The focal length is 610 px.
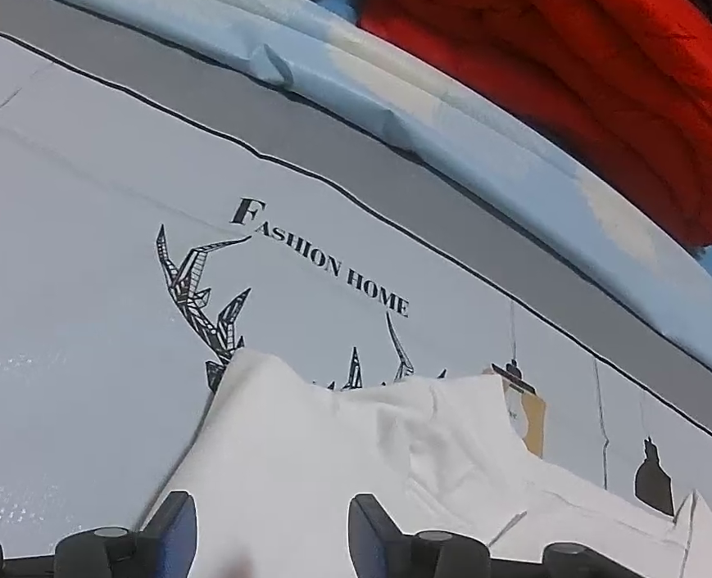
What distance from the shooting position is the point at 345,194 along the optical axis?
0.436 m

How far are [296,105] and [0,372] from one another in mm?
324

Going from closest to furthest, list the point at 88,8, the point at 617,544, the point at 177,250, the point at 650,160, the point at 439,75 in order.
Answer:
the point at 177,250 → the point at 617,544 → the point at 88,8 → the point at 439,75 → the point at 650,160

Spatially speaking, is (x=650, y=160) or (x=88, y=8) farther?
(x=650, y=160)

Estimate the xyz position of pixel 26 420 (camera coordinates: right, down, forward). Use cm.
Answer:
(-14.2, 5.5, 23.2)

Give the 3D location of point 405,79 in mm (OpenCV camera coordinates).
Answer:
(52, -204, 570)

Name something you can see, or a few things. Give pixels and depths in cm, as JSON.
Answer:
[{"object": "printed mat", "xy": [29, 273], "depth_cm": 27.3}]

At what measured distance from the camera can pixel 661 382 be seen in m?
0.537

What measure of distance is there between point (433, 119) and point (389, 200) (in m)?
0.128

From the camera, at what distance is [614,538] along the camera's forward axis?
1.243 feet

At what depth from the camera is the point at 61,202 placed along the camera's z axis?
1.009ft

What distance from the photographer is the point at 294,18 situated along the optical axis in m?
0.529

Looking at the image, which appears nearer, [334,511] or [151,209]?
[334,511]

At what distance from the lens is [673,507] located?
0.441 metres

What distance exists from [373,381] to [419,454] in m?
0.054

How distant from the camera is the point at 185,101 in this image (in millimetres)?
414

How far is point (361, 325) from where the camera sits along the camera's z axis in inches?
14.48

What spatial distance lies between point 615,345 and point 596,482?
0.540 ft
